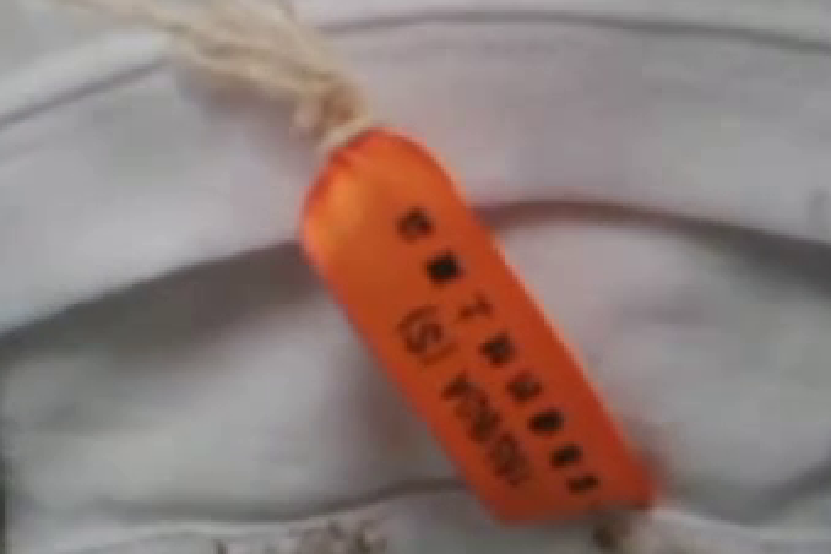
When shrinking the frame from the left edge only, which survives the crop longest, the orange neck tag at pixel column 466, row 337 or the ribbed collar at pixel column 663, row 101?
the ribbed collar
Which side of the image is free of the ribbed collar at pixel column 663, row 101, right or left?
left
